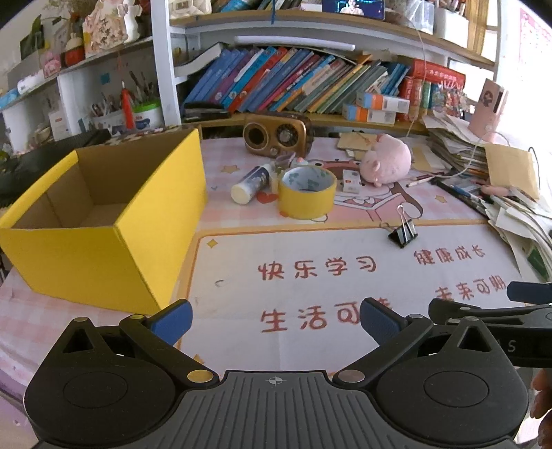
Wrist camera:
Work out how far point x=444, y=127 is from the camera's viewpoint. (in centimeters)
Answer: 48.0 centimeters.
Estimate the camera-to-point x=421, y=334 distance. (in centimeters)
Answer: 7.6 centimeters.
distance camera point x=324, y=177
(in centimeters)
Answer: 37.7 centimeters.
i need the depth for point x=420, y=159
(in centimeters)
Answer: 51.2 centimeters.
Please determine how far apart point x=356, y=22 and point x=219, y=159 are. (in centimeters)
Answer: 46.2 centimeters.
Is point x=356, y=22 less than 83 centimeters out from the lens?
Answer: Yes.
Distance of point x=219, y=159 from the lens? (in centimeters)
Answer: 50.1 centimeters.
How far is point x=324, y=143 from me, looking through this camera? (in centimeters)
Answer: 56.7 centimeters.
